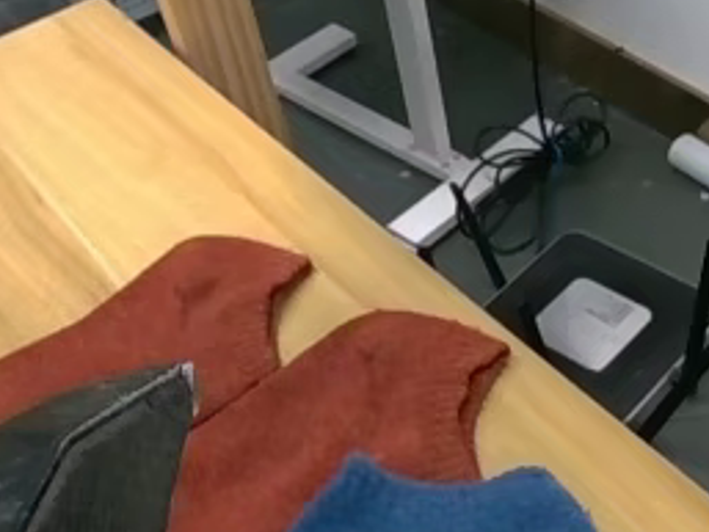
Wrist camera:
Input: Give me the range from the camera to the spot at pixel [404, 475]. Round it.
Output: 36 centimeters
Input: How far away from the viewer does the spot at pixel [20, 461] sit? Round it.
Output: 8 centimeters
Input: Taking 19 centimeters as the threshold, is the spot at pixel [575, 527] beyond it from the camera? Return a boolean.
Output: true
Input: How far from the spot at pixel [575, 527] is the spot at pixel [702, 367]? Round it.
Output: 82 centimeters
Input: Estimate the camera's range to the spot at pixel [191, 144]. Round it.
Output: 54 centimeters
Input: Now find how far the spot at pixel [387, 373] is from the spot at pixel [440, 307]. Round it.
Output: 4 centimeters
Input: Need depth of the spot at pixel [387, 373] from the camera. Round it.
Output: 39 centimeters
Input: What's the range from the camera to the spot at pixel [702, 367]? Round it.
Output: 109 centimeters
